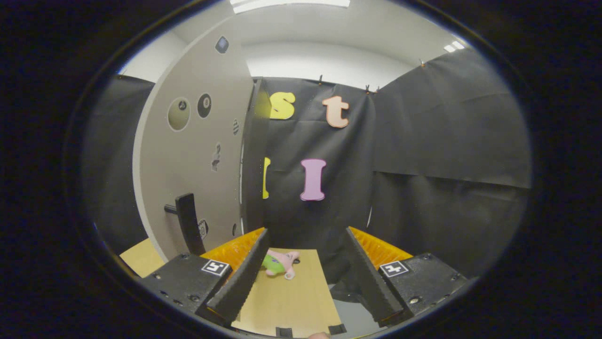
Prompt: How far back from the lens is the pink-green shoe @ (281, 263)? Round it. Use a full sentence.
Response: Looking through the camera, the pink-green shoe @ (281, 263) is about 25in away.

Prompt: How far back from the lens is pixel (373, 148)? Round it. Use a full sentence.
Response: Looking through the camera, pixel (373, 148) is about 39in away.

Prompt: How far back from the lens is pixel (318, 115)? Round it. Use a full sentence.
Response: Looking through the camera, pixel (318, 115) is about 38in away.

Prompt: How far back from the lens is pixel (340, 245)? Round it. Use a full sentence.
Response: Looking through the camera, pixel (340, 245) is about 41in away.

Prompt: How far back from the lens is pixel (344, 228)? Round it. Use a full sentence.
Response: Looking through the camera, pixel (344, 228) is about 41in away.

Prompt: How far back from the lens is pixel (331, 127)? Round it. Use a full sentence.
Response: Looking through the camera, pixel (331, 127) is about 39in away.

